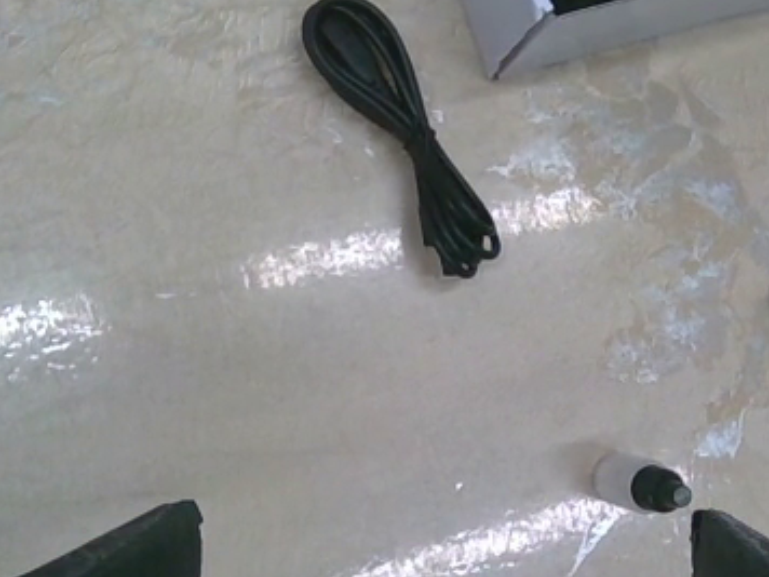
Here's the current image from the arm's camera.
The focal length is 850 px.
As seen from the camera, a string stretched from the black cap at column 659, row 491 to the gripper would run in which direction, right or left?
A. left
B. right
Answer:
A. left
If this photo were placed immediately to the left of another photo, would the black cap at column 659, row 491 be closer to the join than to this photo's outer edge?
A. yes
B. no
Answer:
A. yes
